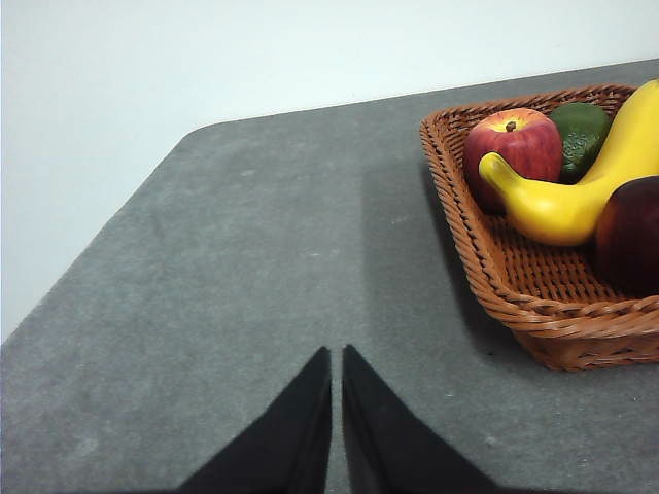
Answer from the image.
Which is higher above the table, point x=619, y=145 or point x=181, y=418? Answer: point x=619, y=145
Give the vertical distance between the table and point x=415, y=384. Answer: approximately 0.0 centimetres
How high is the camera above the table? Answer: approximately 20.5 centimetres
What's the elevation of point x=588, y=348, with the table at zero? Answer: approximately 2.7 centimetres
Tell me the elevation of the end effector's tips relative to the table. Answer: approximately 11.4 centimetres
